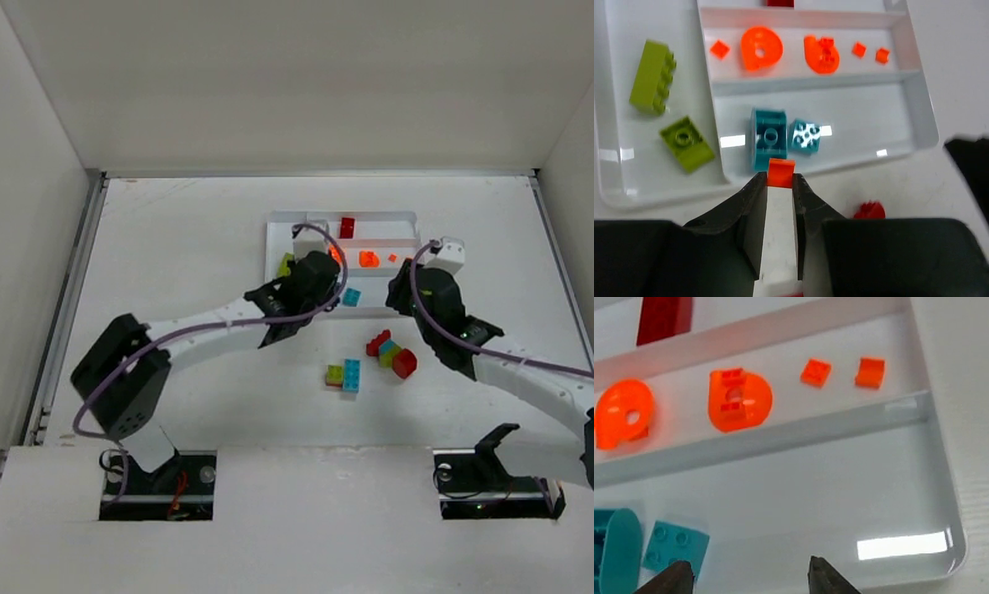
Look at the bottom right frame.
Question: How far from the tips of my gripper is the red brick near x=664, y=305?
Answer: 25.2 centimetres

